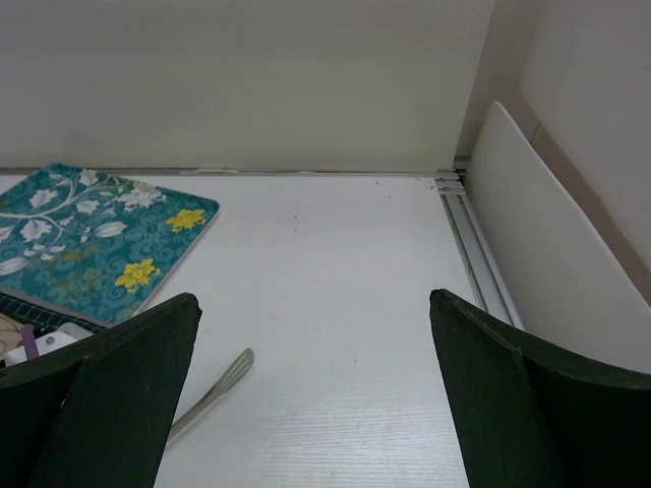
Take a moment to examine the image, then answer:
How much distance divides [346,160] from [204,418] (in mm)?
521

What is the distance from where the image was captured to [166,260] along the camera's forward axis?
1.970ft

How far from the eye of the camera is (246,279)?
583mm

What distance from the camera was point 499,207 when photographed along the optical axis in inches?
26.13

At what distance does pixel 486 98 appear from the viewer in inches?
27.88

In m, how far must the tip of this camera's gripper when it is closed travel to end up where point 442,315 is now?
0.05

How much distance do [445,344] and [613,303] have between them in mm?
393

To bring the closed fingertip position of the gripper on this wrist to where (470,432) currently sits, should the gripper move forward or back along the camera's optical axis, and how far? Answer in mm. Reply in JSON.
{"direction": "back", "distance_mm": 41}

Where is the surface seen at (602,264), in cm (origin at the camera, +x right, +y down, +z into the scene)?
(30.3, 2.0, 43.8)

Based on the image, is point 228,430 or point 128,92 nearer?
point 228,430

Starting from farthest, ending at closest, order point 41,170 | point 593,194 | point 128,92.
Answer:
point 41,170, point 128,92, point 593,194

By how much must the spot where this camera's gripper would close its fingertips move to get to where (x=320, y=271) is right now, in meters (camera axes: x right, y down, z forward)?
(-0.004, 0.018, 0.446)

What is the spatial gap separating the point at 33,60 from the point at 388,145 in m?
0.61

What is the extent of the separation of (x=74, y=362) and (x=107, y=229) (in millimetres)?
642

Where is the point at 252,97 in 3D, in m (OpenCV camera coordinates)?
(-0.127, -0.256, 0.684)

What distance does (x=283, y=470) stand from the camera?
40.6 centimetres

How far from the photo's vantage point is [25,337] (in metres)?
0.30

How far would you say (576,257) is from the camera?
0.48m

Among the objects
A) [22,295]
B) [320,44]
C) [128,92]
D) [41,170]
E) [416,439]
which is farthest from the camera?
[41,170]

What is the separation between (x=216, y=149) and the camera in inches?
29.76

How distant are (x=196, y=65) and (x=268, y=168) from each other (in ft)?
0.73

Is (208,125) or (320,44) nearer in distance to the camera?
(320,44)

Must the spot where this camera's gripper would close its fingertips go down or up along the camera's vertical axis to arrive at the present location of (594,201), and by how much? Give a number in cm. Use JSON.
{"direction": "up", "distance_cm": 7.7}

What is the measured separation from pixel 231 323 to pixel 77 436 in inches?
18.12

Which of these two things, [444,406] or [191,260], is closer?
[444,406]

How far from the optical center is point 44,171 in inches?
29.40

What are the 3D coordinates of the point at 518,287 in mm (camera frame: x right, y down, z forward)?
(282, 60, 592)
